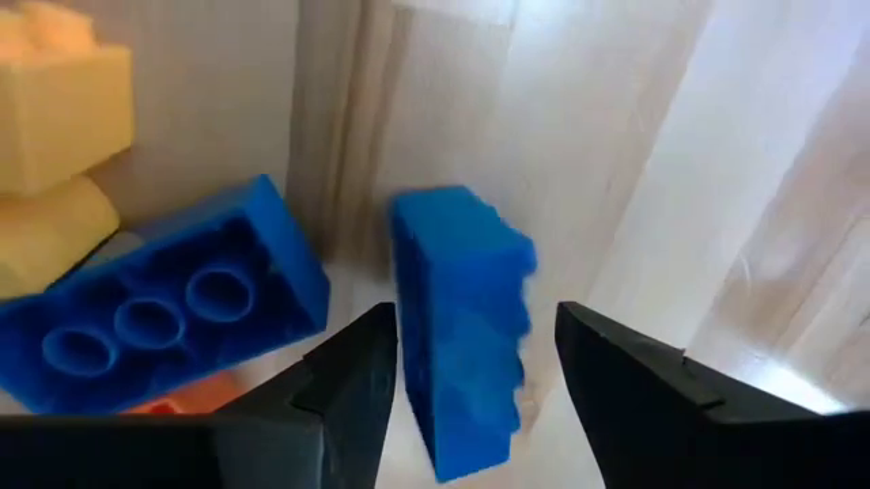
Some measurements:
[request] With respect to the gripper, is the longer blue block @ (162,319) located on the left or on the right? Format: JSON
[reply] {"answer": "left"}
[request] What horizontal-and-vertical displacement aligns the gripper with the yellow block @ (61,101)? Measure in m. Format: JSON Use signs: + is right and up.
[reply] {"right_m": -0.072, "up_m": 0.053}
[request] How far to the side of the end effector does the small blue block @ (462,338) lie? Measure in m. Format: JSON Positive means right.
[reply] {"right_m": -0.006}
[request] gripper cam: up or down to line up with the longer blue block @ (162,319)? Format: JSON
[reply] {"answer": "up"}
